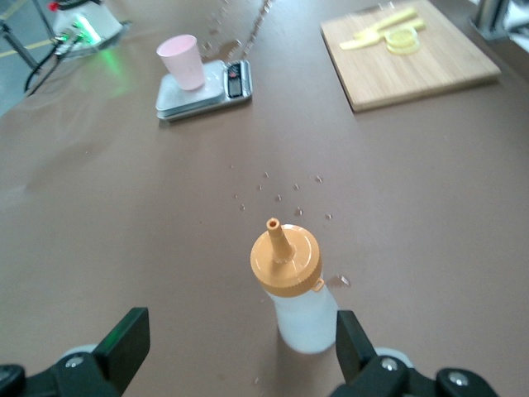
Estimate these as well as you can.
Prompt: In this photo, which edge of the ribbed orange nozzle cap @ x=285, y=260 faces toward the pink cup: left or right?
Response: Left.

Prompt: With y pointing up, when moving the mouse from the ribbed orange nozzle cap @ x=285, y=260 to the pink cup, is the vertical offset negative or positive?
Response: Positive.

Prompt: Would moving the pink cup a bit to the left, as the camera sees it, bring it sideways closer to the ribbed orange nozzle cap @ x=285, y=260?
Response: No.

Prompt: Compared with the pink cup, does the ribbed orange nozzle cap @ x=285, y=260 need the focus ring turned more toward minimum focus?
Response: Yes.

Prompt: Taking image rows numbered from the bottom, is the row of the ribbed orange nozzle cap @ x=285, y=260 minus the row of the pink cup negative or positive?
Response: Negative.

